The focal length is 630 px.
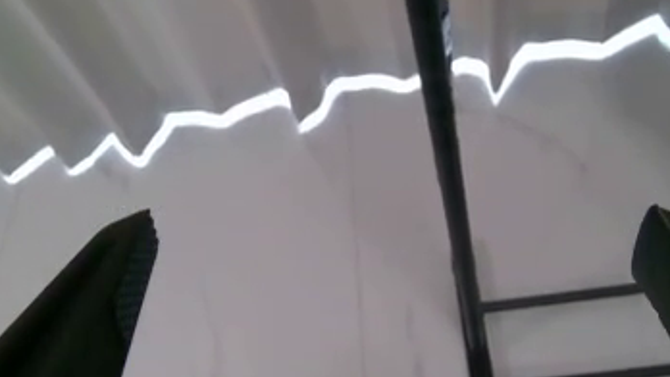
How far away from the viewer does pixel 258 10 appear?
3.818 ft

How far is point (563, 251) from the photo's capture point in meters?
1.040

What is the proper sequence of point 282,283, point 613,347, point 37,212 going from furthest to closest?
point 37,212
point 282,283
point 613,347

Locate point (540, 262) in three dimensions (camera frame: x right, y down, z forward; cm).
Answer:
(34.1, 12.6, 103.8)

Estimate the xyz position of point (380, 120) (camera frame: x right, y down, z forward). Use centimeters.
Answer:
(8.7, -13.5, 128.2)

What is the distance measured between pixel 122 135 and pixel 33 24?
0.269m

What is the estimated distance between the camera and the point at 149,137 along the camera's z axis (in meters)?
1.362

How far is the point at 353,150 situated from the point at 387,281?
0.990 ft

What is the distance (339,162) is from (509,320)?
17.90 inches

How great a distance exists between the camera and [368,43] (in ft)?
4.166

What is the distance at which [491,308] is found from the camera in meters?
1.007

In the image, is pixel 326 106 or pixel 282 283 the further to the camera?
pixel 326 106

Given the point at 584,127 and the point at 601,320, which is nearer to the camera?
the point at 601,320

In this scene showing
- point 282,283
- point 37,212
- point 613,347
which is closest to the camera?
point 613,347

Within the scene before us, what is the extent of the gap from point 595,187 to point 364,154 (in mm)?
432

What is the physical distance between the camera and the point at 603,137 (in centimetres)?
115.0

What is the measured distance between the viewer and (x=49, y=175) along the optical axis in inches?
53.72

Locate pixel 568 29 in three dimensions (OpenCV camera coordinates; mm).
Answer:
(453, -308, 1244)

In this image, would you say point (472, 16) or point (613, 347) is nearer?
point (613, 347)

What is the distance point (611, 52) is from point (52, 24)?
41.74 inches

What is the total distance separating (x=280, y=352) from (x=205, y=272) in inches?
8.92

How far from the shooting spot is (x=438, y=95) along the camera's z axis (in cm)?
47.9

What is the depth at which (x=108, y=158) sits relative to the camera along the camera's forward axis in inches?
53.51
